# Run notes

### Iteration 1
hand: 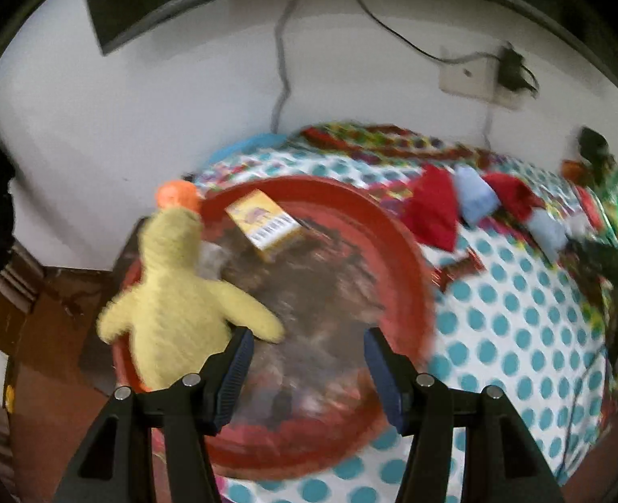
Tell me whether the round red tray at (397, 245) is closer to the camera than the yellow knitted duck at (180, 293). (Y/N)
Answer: N

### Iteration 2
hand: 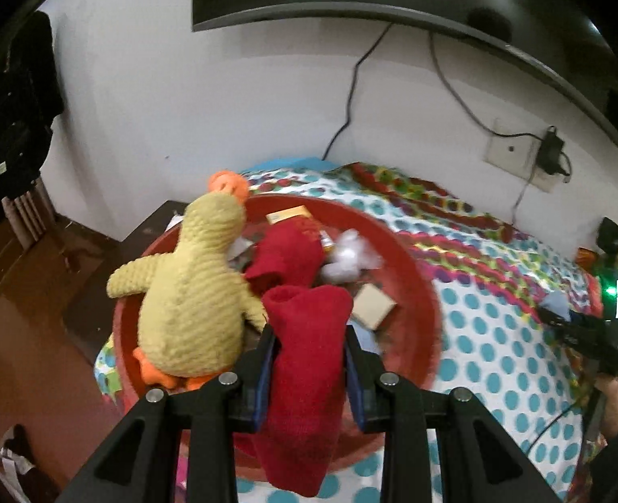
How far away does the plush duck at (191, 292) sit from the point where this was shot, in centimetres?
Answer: 16.8
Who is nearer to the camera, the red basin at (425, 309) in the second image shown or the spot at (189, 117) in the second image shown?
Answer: red basin at (425, 309) in the second image shown
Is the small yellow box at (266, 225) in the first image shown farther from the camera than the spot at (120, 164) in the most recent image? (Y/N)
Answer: N
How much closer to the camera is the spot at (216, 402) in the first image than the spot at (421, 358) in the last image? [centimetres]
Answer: 12.3
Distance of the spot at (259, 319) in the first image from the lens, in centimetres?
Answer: 20.8
